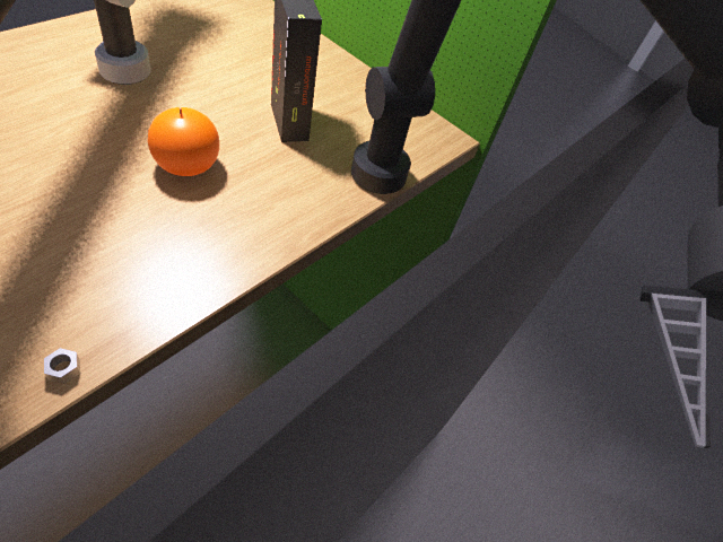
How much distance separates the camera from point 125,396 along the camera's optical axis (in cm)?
125.2

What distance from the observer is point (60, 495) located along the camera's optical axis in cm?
110.3

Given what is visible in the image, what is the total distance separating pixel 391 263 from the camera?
43.48 inches

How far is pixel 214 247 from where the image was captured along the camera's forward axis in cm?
58.5

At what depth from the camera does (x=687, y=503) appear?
4.339 feet

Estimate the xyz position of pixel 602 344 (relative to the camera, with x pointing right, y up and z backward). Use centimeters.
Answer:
(73.0, -22.4, -158.6)

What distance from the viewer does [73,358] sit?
0.47 metres

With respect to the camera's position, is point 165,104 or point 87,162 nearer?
point 87,162

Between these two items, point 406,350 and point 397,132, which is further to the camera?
point 397,132

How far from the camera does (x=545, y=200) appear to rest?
322 mm

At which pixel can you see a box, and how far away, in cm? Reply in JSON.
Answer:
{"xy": [294, 67], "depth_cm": 62.9}

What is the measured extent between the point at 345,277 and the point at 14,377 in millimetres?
851

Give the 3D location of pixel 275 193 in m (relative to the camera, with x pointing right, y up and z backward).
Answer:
(-0.108, 0.096, -0.653)

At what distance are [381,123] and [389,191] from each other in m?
0.09

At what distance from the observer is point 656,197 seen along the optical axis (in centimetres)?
208.7

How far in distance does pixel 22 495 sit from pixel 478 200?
5.132 feet

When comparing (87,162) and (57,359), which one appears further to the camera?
(87,162)

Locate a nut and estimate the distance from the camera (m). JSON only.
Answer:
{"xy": [59, 358], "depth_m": 0.471}

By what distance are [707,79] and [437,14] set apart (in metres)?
0.23
